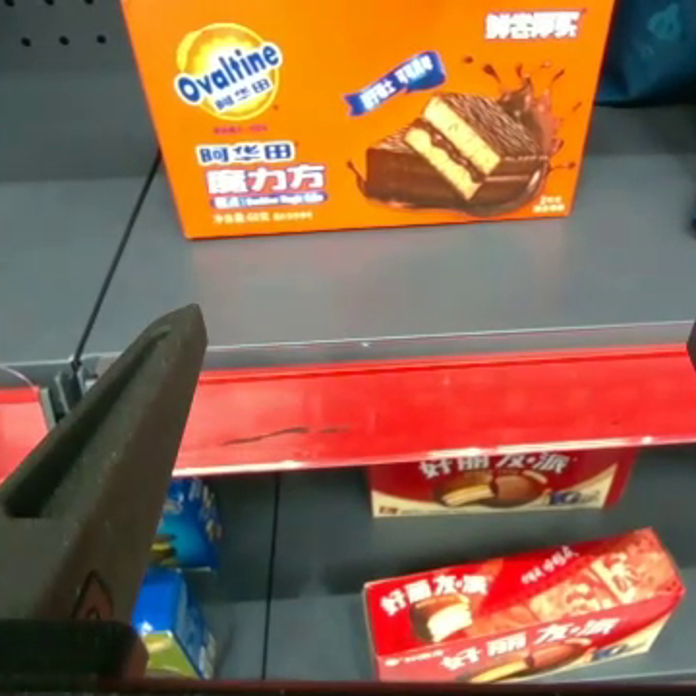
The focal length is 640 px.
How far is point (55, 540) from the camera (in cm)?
7.3
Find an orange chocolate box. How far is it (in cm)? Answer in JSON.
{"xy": [519, 617], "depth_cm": 46.4}
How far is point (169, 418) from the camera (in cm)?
10.5
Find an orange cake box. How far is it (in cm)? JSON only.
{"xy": [356, 115], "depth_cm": 26.2}
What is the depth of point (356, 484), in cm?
64.1
